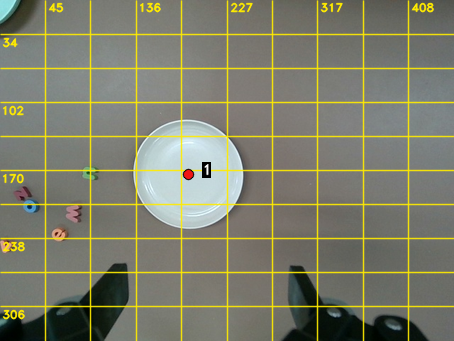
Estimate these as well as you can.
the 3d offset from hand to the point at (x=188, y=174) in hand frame Travel 2.4 in to the left, 0.5 in up and 13.9 in forward.
